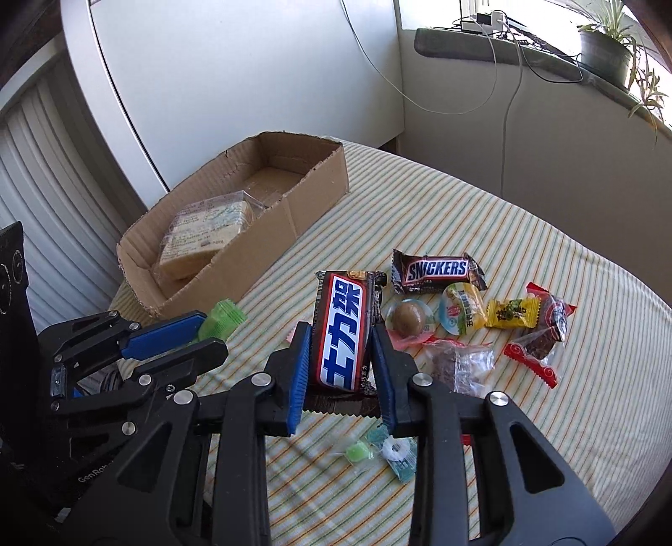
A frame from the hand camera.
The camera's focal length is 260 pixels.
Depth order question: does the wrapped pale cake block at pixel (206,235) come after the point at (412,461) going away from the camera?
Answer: Yep.
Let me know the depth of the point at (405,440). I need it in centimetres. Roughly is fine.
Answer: 13 centimetres.
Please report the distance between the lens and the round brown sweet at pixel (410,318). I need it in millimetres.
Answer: 183 millimetres.
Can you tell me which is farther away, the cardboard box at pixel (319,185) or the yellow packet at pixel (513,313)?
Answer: The cardboard box.
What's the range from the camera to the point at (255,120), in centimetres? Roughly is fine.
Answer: 35 centimetres.
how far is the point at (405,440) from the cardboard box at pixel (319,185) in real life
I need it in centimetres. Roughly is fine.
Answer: 23 centimetres.
